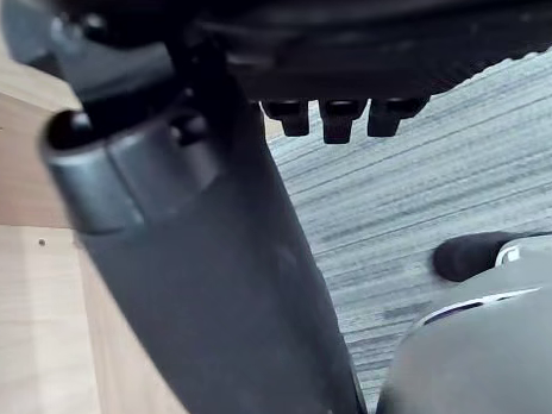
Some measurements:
<question>what is distance of the spot at pixel [43, 395] to the camera</question>
<answer>The camera is 61.7 cm from the spot at pixel [43, 395].</answer>
<question>what is distance of the spot at pixel [427, 145] to the camera</question>
<answer>The camera is 56.8 cm from the spot at pixel [427, 145].</answer>
<question>what is distance of the spot at pixel [485, 176] to the camera</question>
<answer>The camera is 52.9 cm from the spot at pixel [485, 176].</answer>
<question>what is distance of the spot at pixel [301, 74] to the camera</question>
<answer>The camera is 6.1 cm from the spot at pixel [301, 74].</answer>
